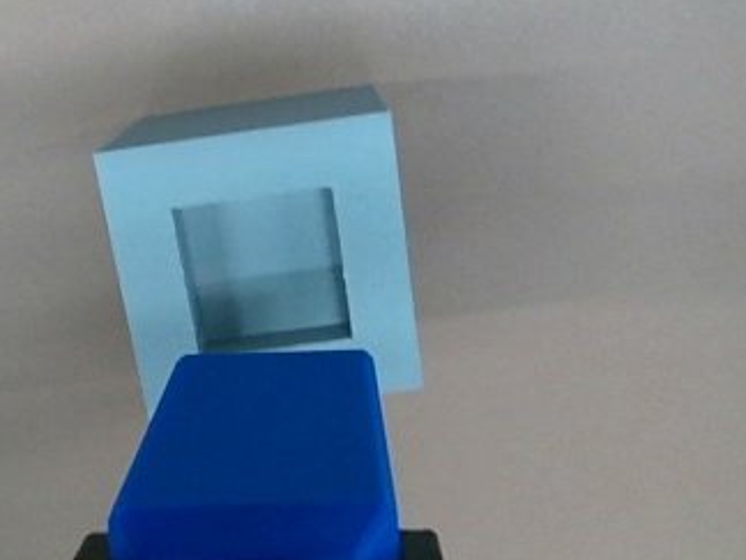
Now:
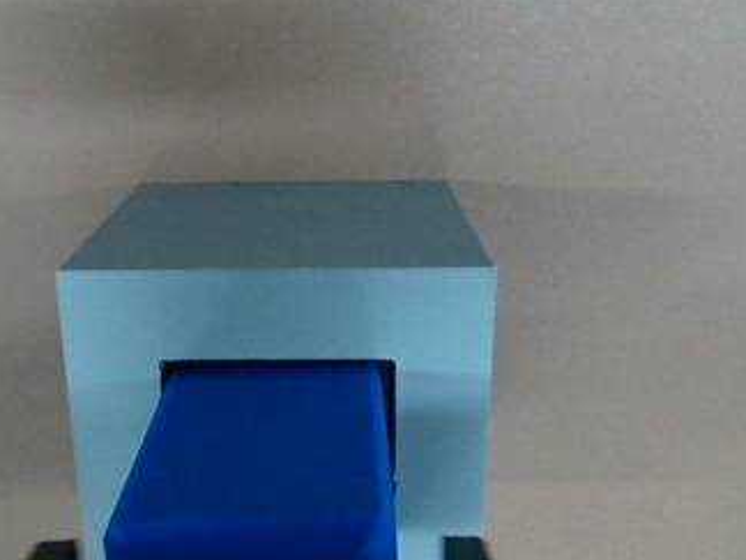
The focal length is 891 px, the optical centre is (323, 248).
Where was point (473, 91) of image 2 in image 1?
[378, 13]
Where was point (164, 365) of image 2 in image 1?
[177, 217]
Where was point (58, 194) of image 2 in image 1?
[84, 137]
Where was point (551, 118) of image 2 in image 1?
[440, 25]
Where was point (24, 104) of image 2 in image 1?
[49, 73]
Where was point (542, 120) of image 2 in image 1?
[433, 28]
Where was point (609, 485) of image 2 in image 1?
[536, 306]
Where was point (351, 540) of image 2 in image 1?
moved
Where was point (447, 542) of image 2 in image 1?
on the gripper
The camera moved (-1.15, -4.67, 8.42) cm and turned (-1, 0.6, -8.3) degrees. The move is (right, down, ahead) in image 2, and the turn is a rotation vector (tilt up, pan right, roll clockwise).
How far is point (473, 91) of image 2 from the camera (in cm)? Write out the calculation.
Match in image 1: (378, 13)
Lens distortion: small
Corrected for the turn = (378, 13) rotated by (1, -0.6, 8.3) degrees = (404, 6)
Parallax in y = 6 − 91 = -85 px
Pixels from centre = 6 − 248 = -242 px
Depth = (focal length × move down − pixels from centre × move ahead) / parallax = (891 × (-4.67) − (-242) × 8.42) / (-85) = (-4160.97 − (-2037.64)) / (-85) = -2123.33 / (-85) = 25.0 cm
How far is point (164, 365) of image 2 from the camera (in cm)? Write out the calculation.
Match in image 1: (177, 217)
Lens distortion: small
Corrected for the turn = (177, 217) rotated by (1, -0.6, 8.3) degrees = (174, 180)
Parallax in y = 180 − 365 = -185 px
Pixels from centre = 180 − 248 = -68 px
Depth = (focal length × move down − pixels from centre × move ahead) / parallax = (891 × (-4.67) − (-68) × 8.42) / (-185) = (-4160.97 − (-572.56)) / (-185) = -3588.41 / (-185) = 19.4 cm
